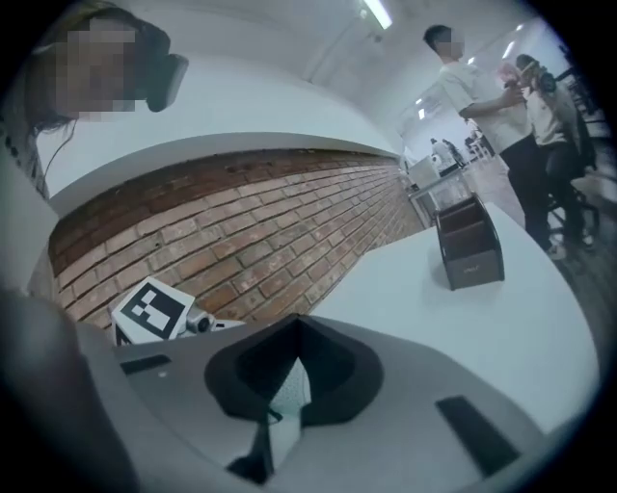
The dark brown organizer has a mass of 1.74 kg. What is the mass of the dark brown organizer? The dark brown organizer has a mass of 1.74 kg.
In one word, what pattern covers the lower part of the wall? Brick
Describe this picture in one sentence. A fisheye view from a gripper shows a white table with a dark brown organizer on it beside a brick wall, with a few people around the room.
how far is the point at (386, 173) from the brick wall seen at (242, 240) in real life It comes to 1.770 m.
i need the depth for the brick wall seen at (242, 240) Its depth is about 0.447 m.
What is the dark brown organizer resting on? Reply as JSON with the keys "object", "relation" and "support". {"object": "dark brown organizer", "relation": "on", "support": "white table"}
